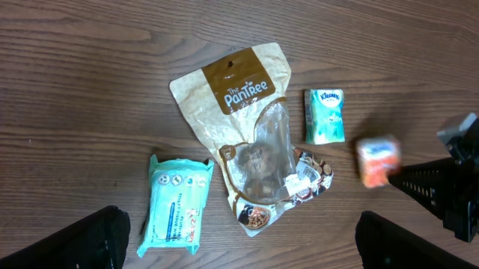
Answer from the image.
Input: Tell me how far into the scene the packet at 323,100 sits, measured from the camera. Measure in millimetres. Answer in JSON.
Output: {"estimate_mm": 323}
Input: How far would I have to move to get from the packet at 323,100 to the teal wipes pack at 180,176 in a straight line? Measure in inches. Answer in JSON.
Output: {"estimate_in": 8.2}
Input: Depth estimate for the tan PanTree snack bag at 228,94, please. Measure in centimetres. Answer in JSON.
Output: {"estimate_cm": 28.5}
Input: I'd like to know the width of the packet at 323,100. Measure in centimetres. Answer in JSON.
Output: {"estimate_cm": 4.7}
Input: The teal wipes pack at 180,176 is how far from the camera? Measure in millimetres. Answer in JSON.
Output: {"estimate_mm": 293}
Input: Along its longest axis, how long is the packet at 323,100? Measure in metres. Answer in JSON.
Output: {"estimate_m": 0.071}
